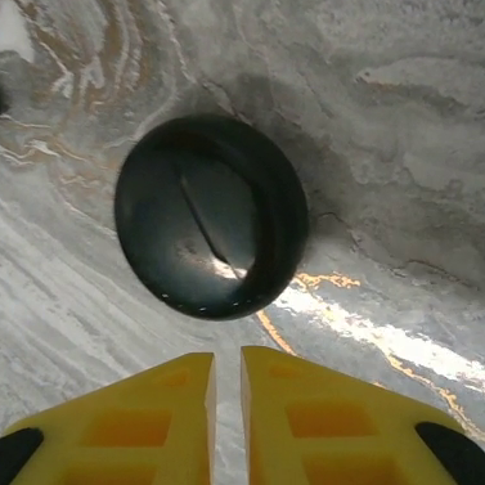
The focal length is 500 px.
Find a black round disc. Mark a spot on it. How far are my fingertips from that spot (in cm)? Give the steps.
Where the fingertips would meet: at (227, 372), depth ≈ 9.3 cm
Black round disc: at (210, 201), depth ≈ 10.9 cm
Ahead = object depth − fingertip depth = 10.9 − 9.3 = 1.6 cm
Right of the fingertips ≈ -0.4 cm
Down from the fingertips ≈ -3.1 cm
Distance = √(ahead² + right² + down²) = √(1.6² + (-0.4)² + (-3.1)²) = 3.5 cm
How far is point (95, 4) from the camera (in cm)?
13.7
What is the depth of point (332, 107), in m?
0.11
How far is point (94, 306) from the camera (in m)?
0.16
